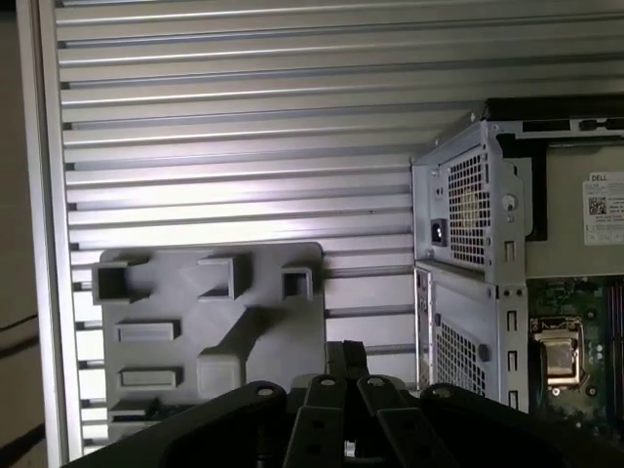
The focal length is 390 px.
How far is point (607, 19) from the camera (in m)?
0.366
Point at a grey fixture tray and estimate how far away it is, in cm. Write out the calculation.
Pixel: (205, 321)
Edge pixels: (104, 344), (323, 336)
Apparent size = sqrt((323 - 104)**2 + (344 - 336)**2) = 219 px
Physical size ~ 21.6 cm
Depth = focal length * physical size / apparent size = 390 * 21.6 / 219 = 38.5 cm
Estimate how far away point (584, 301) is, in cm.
36.7
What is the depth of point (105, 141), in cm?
38.0
